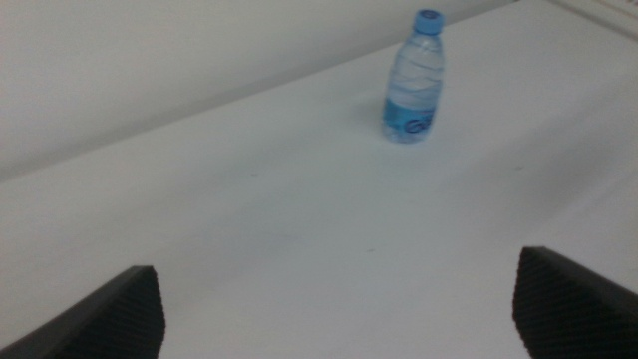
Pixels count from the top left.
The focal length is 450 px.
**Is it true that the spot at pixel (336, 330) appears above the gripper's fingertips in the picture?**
no

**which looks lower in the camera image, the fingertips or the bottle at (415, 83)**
the fingertips

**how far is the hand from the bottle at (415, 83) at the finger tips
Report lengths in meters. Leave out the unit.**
0.433

